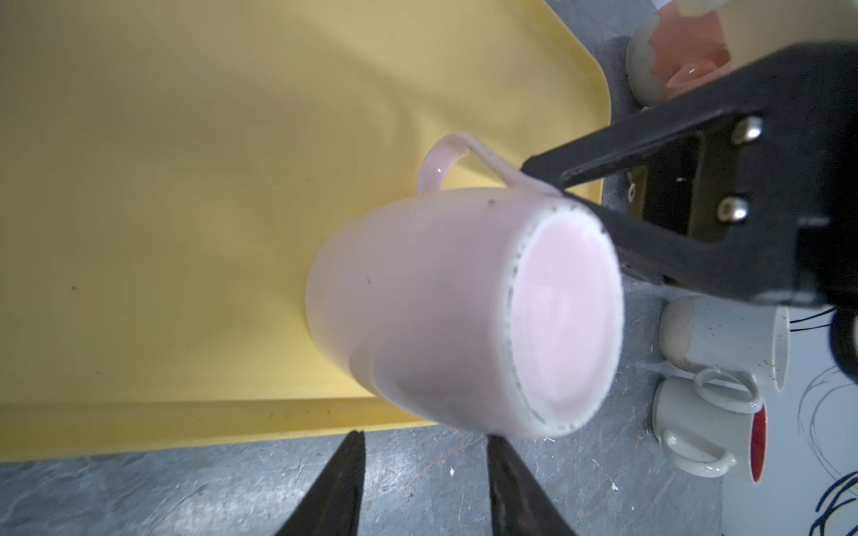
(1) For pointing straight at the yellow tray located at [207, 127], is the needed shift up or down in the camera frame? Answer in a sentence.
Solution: Move up in the image.
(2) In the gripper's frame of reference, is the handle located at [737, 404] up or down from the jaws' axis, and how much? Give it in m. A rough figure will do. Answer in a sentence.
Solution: Move 0.15 m down.
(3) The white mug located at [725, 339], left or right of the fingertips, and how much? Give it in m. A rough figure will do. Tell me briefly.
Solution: About 0.31 m right, I think.
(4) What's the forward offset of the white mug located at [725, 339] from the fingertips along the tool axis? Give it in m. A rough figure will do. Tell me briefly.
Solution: 0.18 m or so.
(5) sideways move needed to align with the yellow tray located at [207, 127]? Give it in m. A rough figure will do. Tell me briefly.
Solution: Roughly 0.08 m left.
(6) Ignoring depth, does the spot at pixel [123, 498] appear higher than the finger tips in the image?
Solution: No.
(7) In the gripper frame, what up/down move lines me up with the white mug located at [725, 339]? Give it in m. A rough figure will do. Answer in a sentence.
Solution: It's 0.11 m down.
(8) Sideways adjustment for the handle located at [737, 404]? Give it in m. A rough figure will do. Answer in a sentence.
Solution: It comes to 0.31 m right.
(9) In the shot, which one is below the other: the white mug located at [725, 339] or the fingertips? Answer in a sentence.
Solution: The fingertips appear below the white mug located at [725, 339] in the shot.
